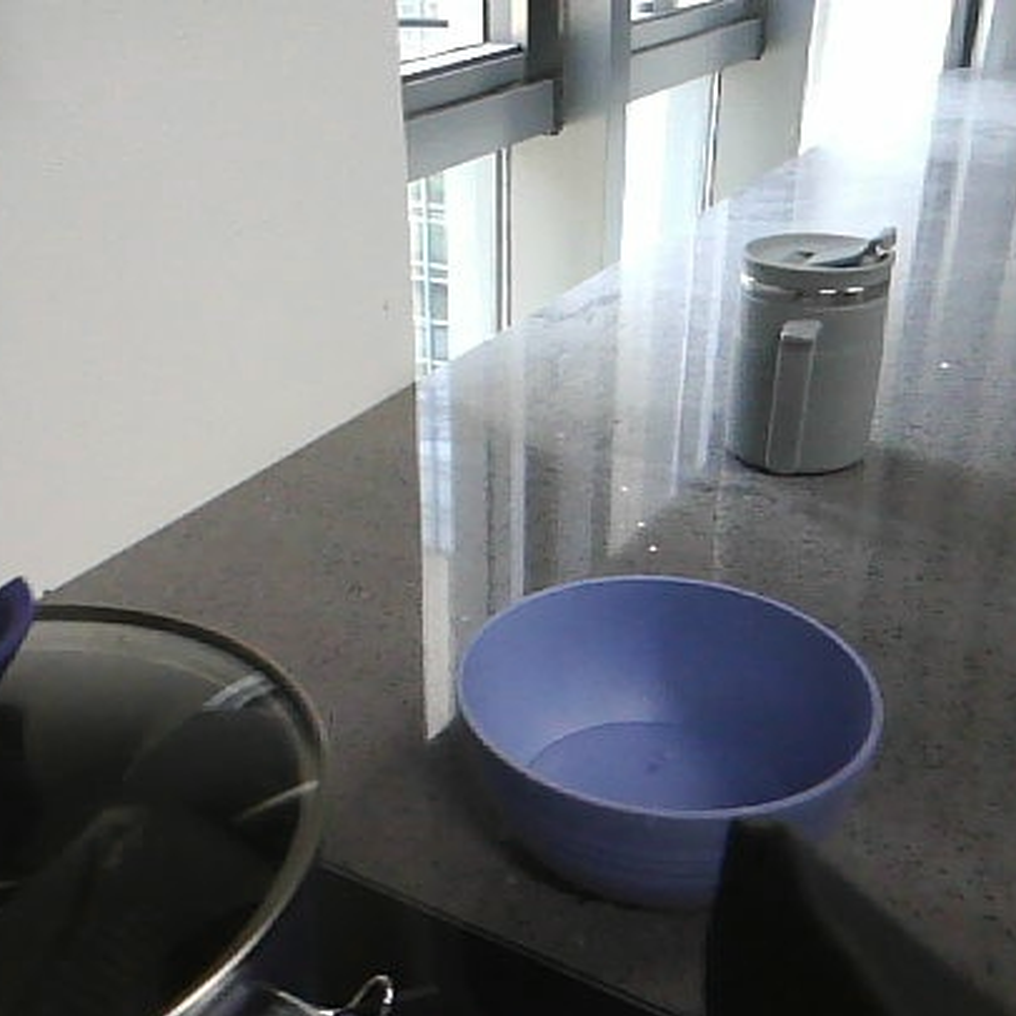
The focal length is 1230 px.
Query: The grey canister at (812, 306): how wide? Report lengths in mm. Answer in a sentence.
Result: The grey canister at (812, 306) is roughly 81 millimeters across.
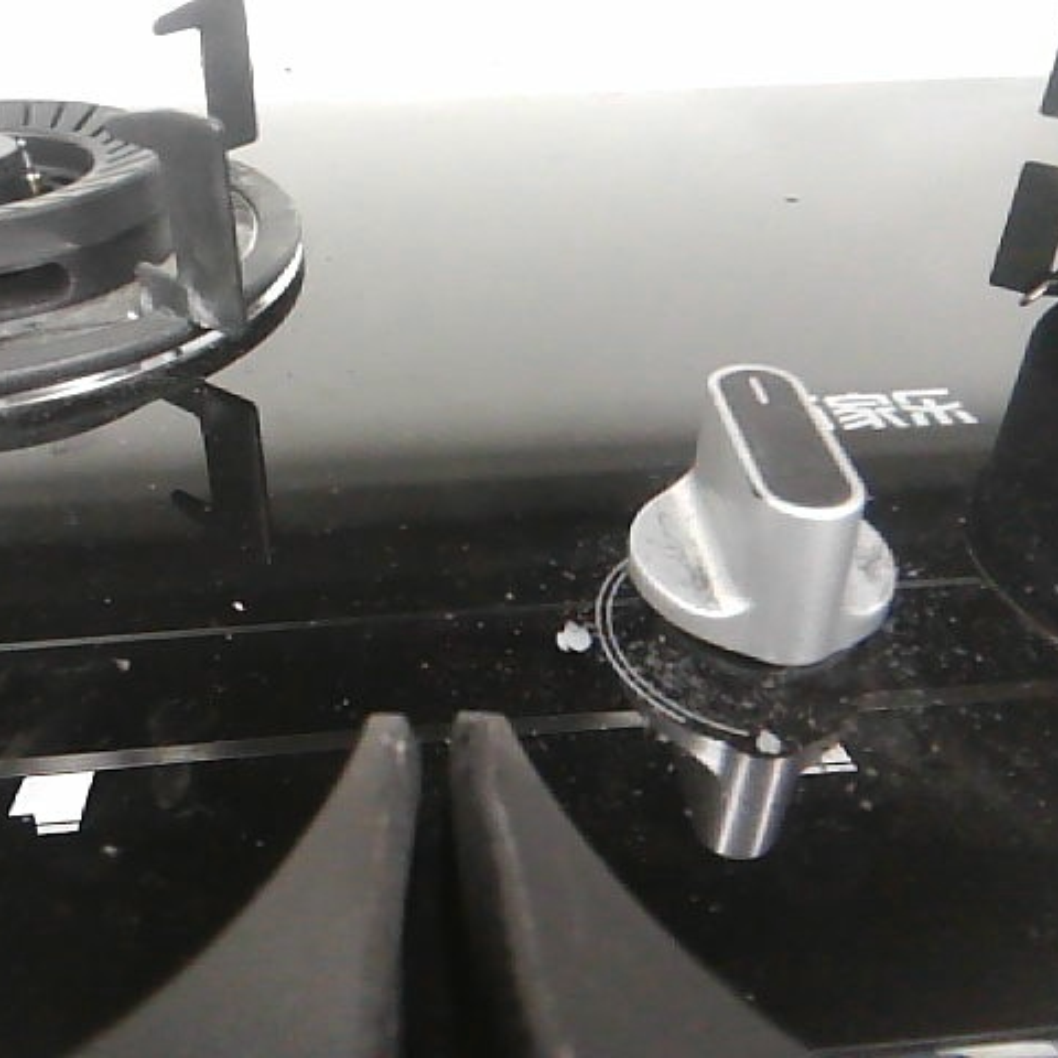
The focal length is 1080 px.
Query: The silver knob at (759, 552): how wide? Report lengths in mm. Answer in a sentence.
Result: The silver knob at (759, 552) is roughly 38 millimeters across.
